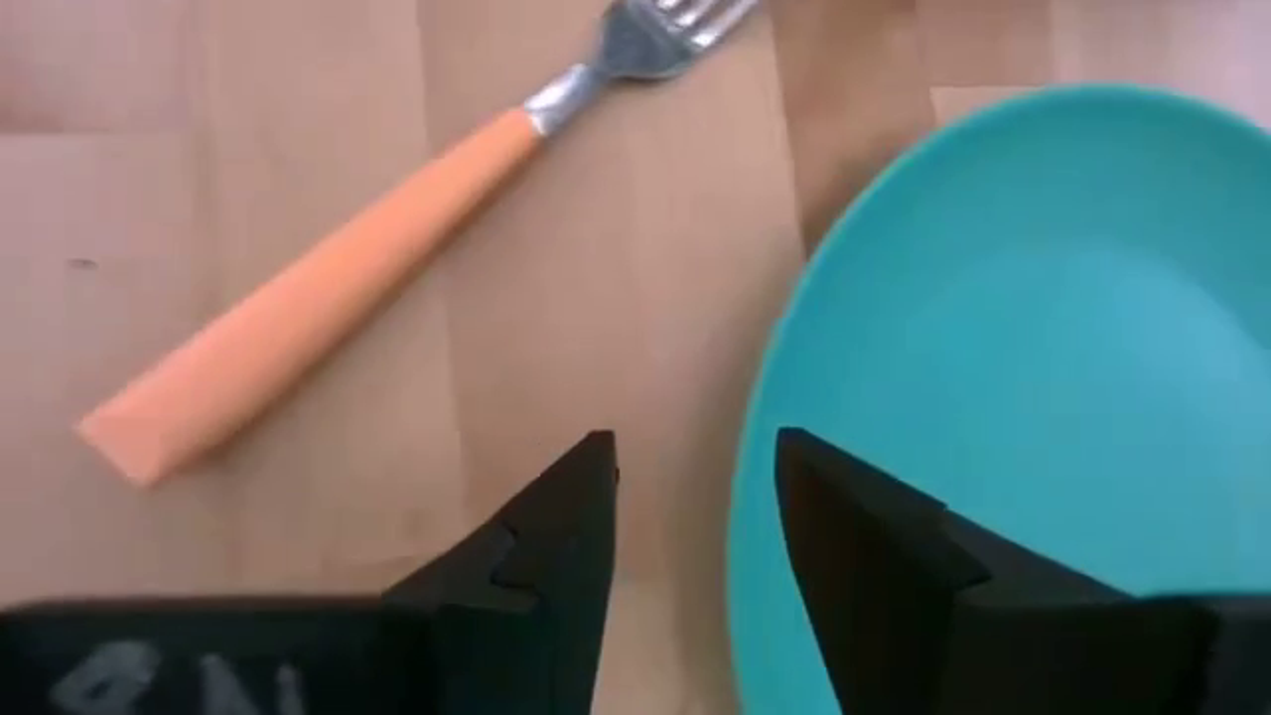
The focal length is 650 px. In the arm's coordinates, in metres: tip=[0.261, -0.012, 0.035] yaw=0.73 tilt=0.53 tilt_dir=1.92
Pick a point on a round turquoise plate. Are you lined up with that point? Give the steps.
Round turquoise plate: pixel (1003, 378)
Where the gripper would land: (634, 459)
Error right in the image ≈ 0.106 m
Error up in the image ≈ 0.023 m
Image right, in the arm's axes = (cos(yaw), sin(yaw)) = (cos(0.73), sin(0.73)) = (0.745, 0.667)
Image up, in the arm's axes = (-sin(yaw), cos(yaw)) = (-0.667, 0.745)
Move = error right × image right + error up × image up = 0.106 × (0.745, 0.667) + 0.023 × (-0.667, 0.745) = (0.064, 0.088) m
Goal = tip + move = (0.261, -0.012) + (0.064, 0.088) = (0.325, 0.076) m
Distance to move = √(0.064² + 0.088²) = 0.109 m
Lined up (within 0.02 m)? 0.109 ≥ 0.02, so no
